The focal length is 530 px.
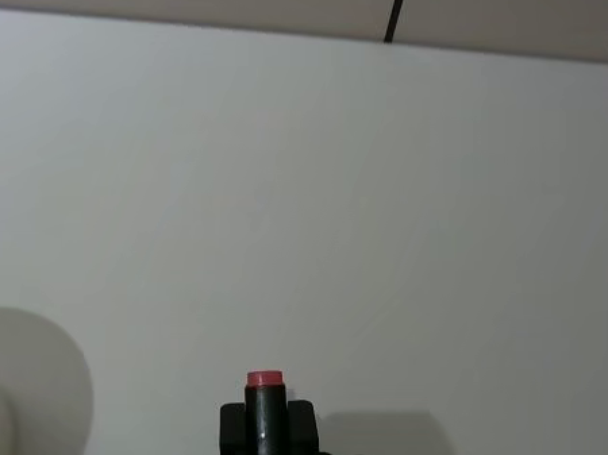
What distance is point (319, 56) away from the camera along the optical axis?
0.35 m

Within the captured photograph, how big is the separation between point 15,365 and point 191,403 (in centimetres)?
9.0

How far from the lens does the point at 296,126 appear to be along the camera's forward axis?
0.33 meters

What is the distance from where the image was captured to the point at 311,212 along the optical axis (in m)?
0.30

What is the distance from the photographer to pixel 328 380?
0.27m

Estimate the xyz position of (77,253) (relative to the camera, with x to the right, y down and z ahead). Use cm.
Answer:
(-12.4, 1.4, 28.1)

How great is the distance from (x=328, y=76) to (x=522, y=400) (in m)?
0.22

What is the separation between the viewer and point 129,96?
1.062 feet

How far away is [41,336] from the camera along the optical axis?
0.26m

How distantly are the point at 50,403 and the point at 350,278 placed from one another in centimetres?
16.7

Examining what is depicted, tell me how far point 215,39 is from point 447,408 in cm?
26.8

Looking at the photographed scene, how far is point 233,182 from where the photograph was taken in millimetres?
305

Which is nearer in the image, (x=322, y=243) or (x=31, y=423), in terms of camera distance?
(x=31, y=423)

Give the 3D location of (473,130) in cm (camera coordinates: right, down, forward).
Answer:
(10.3, -5.9, 33.8)

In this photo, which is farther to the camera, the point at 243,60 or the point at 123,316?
the point at 243,60

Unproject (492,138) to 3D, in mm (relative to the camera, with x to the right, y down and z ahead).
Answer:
(114, -54, 337)

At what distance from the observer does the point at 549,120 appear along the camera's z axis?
0.35m

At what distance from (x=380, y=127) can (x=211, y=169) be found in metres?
0.11

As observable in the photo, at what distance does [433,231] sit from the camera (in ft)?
1.01

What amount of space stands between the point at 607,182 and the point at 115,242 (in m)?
0.29
